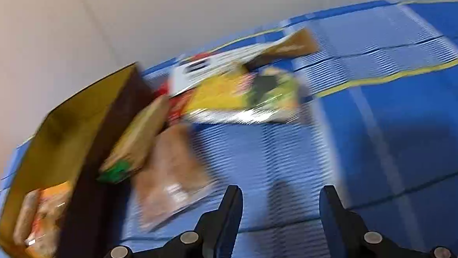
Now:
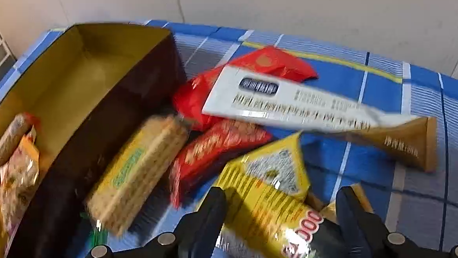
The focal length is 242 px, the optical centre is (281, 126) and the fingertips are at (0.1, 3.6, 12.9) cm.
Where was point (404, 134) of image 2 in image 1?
[289, 42]
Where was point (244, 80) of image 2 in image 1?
[188, 67]
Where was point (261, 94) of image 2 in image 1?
[200, 68]
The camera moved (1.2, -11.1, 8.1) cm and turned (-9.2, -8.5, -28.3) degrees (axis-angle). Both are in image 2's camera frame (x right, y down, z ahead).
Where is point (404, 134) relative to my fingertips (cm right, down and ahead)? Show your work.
Same point in image 1: (289, 42)
Lens distortion: large, but it mostly cancels out here
With the camera's turn undone = (289, 42) rotated by (9.2, 8.5, 28.3) degrees = (379, 19)
Parallax in y = 19 − 134 = -115 px
Pixels from centre = 19 − 126 = -107 px
Depth = (focal length × move down − pixels from centre × move ahead) / parallax = (242 × (-11.1) − (-107) × 8.1) / (-115) = (-2686.2 − (-866.7)) / (-115) = -1819.5 / (-115) = 15.8 cm
Right of the camera ≈ 8.8 cm
Down from the camera ≈ 0.6 cm
From the fingertips = (right, down, depth) − fingertips = (8.8, 0.6, 15.8) − (0.1, 3.6, 12.9) = (8.7, -3.0, 2.9) cm
Between the fingers? no
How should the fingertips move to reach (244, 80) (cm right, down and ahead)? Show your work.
Same point in image 1: (188, 67)
Lens distortion: too large to triangulate
Depth by eye ≈ 18.1 cm
Right of the camera = (x − centre x) × depth / focal length = (244 − 281) × 18.1 / 242 = -2.8 cm
Down from the camera = (y − centre y) × depth / focal length = (80 − 126) × 18.1 / 242 = -3.4 cm
From the fingertips = (right, down, depth) − fingertips = (-2.8, -3.4, 18.1) − (0.1, 3.6, 12.9) = (-2.9, -7.0, 5.2) cm
Between the fingers? no
